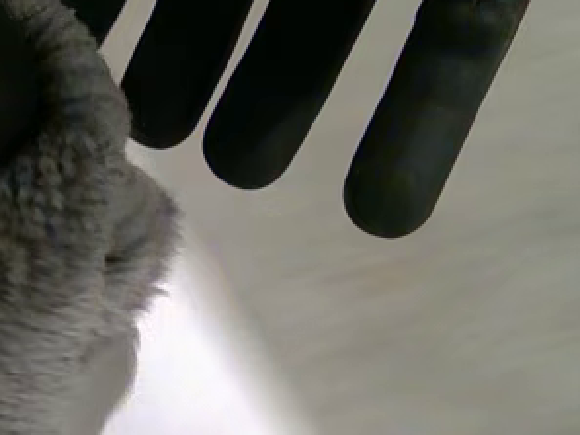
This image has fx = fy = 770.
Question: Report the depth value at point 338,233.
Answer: 59.7 cm.

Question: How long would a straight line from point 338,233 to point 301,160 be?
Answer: 6.1 cm.

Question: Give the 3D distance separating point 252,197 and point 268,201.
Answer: 1.3 cm.

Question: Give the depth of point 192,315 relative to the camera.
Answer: 53.3 cm.

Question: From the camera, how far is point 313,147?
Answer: 58.7 cm.

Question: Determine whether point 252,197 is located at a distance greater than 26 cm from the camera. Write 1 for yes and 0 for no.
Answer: 1

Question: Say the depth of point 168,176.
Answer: 61.9 cm.

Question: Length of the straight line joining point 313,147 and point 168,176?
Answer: 12.0 cm.

